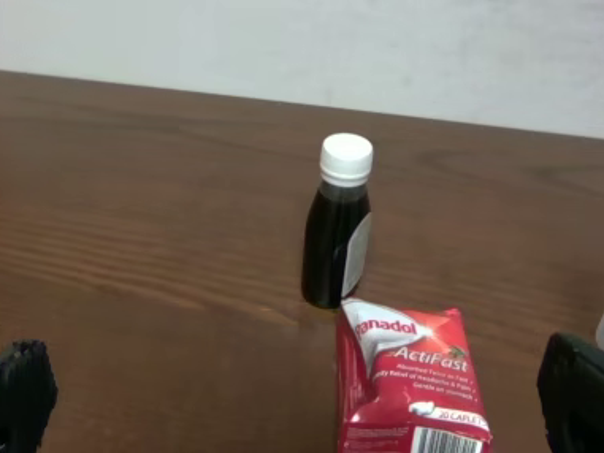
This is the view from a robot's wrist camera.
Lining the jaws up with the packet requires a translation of 5.9 cm right and 12.4 cm down.
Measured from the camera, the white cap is 29.1 cm away.
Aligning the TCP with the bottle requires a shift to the right.
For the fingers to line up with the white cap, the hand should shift 3.5 cm right.
